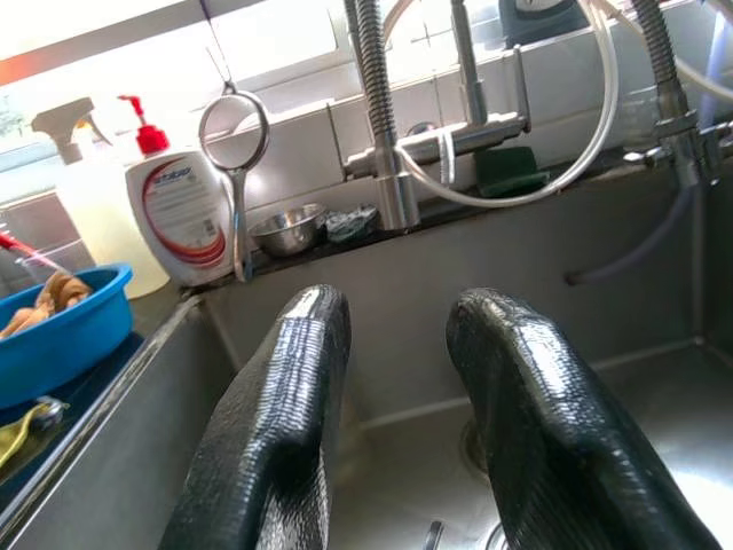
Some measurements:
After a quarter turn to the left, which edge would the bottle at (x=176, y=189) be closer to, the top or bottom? Bottom
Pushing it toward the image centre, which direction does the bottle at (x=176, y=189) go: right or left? Right
